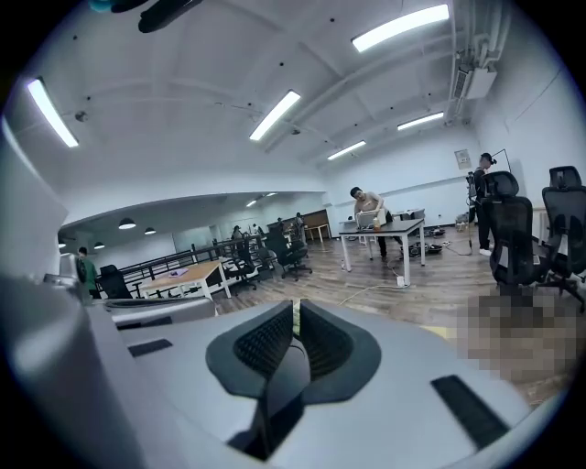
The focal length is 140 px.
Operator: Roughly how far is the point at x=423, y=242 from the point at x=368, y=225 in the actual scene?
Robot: 913 mm
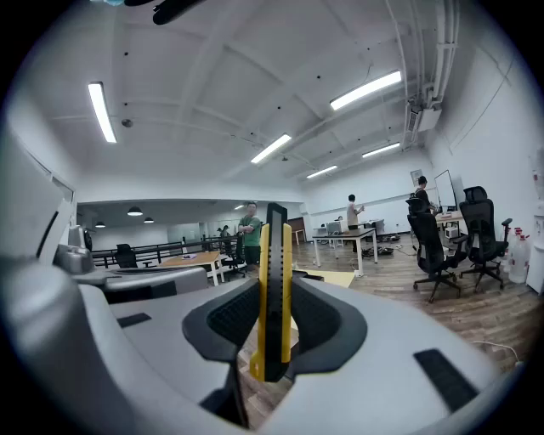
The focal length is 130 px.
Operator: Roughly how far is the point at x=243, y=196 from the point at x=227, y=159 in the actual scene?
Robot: 1307 mm
